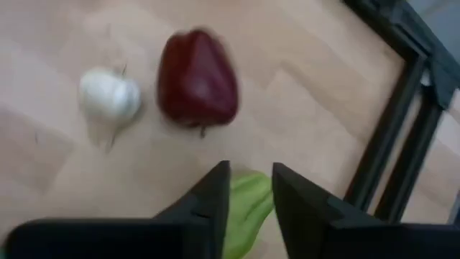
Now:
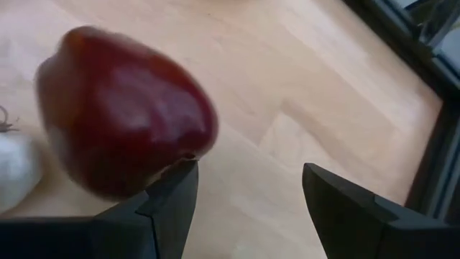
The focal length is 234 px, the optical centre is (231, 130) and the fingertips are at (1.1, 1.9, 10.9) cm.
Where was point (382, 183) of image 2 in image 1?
[357, 121]
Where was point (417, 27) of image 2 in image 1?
[379, 2]
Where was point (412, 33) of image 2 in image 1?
[376, 7]
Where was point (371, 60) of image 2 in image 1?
[346, 30]
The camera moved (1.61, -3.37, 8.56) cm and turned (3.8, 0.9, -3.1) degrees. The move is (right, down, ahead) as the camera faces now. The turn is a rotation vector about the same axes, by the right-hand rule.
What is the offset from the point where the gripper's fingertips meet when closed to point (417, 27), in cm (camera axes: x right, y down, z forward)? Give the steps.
Match in image 1: (379, 2)
Lens distortion: small
With the camera's turn undone = (379, 2) rotated by (-3.8, -0.9, 3.1) degrees = (375, 30)
Disparity in x = 375 - 417 = -42 px
Pixels from centre = 375 - 231 = 144 px
Depth = (focal length * move right - pixels from centre * move ahead) / disparity = (234 * 1.61 - 144 * 8.56) / (-42) = (376.74 - 1232.64) / (-42) = -855.9 / (-42) = 20.4 cm
Right of the camera ≈ 16.5 cm
Down from the camera ≈ -9.0 cm
From the fingertips = (right, down, depth) - fingertips = (16.5, -9.0, 20.4) - (1.1, 1.9, 10.9) = (15.4, -10.9, 9.5) cm
Would the fingertips close on that exact spot? no
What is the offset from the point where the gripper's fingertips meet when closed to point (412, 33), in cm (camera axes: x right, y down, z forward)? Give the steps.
Match in image 1: (376, 7)
Lens distortion: small
With the camera's turn undone = (376, 7) rotated by (-3.8, -0.9, 3.1) degrees = (372, 35)
Disparity in x = 372 - 412 = -40 px
Pixels from centre = 372 - 231 = 141 px
Depth = (focal length * move right - pixels from centre * move ahead) / disparity = (234 * 1.61 - 141 * 8.56) / (-40) = (376.74 - 1206.96) / (-40) = -830.22 / (-40) = 20.8 cm
Right of the camera ≈ 16.3 cm
Down from the camera ≈ -8.8 cm
From the fingertips = (right, down, depth) - fingertips = (16.3, -8.8, 20.8) - (1.1, 1.9, 10.9) = (15.2, -10.7, 9.9) cm
Would the fingertips close on that exact spot? no
